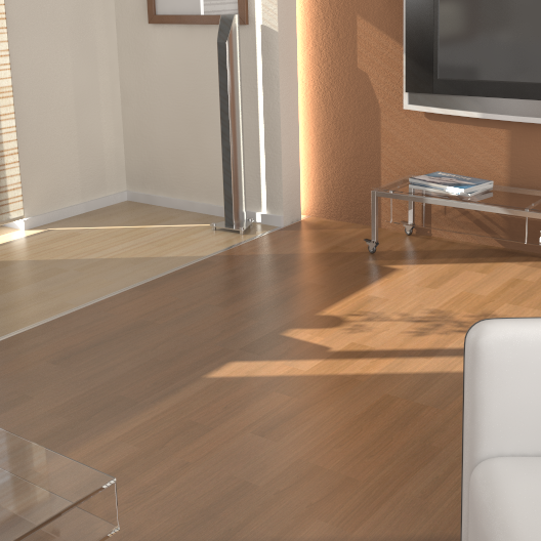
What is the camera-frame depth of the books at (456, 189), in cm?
436.8
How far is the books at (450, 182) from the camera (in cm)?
436.5
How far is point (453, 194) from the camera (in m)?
4.363
